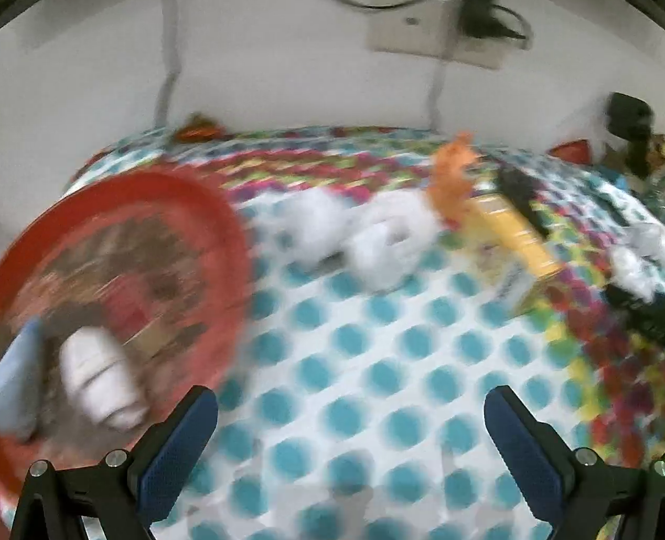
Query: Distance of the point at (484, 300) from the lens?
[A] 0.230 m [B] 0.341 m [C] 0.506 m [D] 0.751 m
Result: [A]
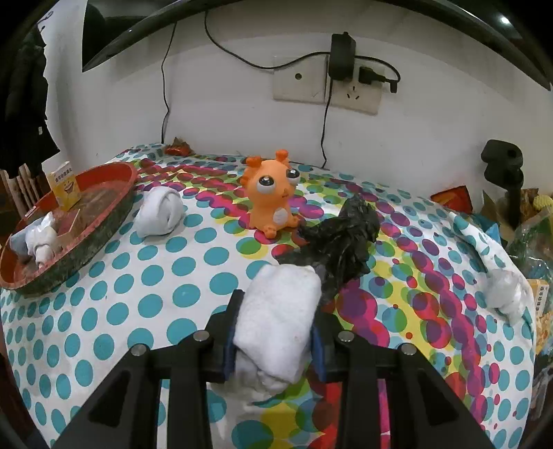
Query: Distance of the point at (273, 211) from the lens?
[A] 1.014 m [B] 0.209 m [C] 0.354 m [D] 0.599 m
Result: [B]
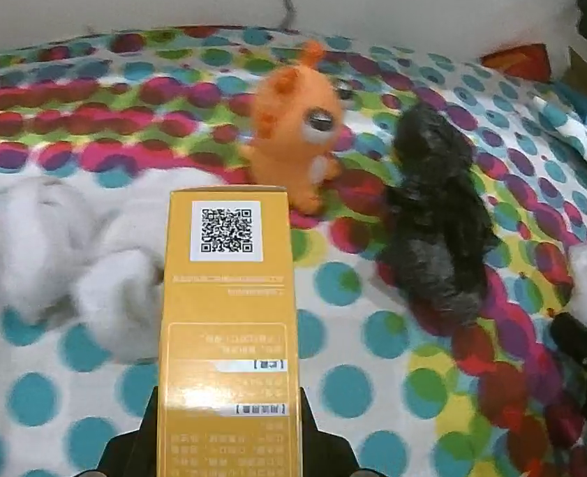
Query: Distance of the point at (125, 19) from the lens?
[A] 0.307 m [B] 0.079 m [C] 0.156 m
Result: [A]
